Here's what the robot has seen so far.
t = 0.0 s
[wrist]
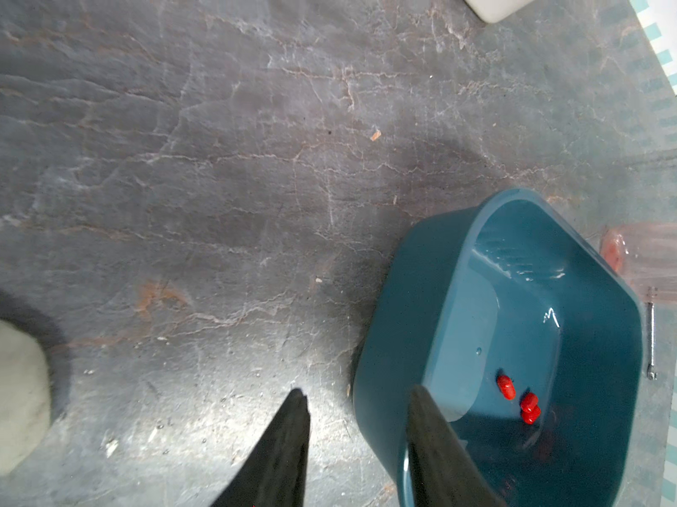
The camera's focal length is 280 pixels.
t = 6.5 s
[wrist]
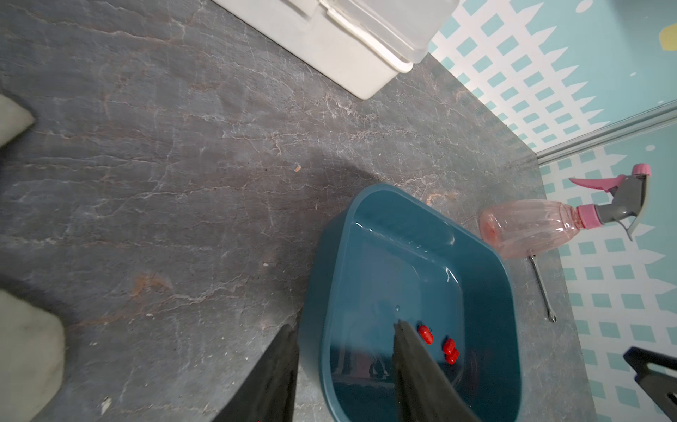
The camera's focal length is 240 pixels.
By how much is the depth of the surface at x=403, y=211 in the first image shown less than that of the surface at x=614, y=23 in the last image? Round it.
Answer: 0.24m
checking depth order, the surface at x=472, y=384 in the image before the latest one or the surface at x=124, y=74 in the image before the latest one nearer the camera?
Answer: the surface at x=124, y=74 in the image before the latest one
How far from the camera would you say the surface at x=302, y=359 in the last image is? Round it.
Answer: about 0.17m
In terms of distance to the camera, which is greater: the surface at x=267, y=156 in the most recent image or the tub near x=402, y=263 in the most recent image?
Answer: the tub near x=402, y=263 in the most recent image
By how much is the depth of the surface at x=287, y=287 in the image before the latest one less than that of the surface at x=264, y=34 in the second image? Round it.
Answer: 0.09m
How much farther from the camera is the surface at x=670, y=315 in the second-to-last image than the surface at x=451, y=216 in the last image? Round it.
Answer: 0.11m
